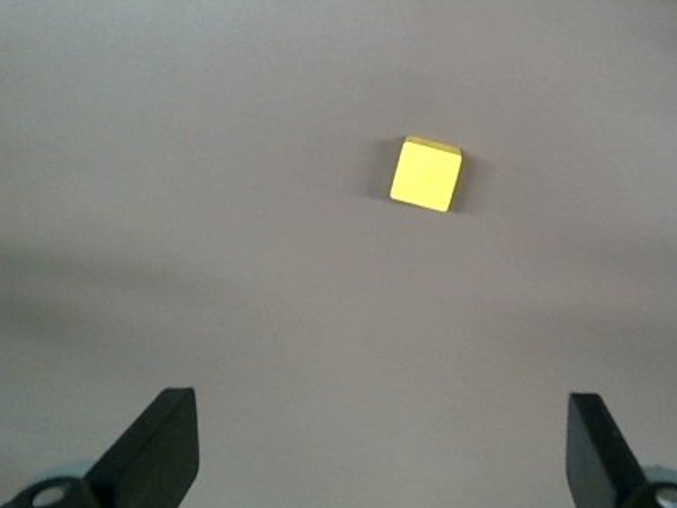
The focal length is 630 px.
> move needed by the fingertips to reach the block seen at column 426, row 173, gripper frame
1.1cm to the right, 2.2cm up, 36.3cm forward
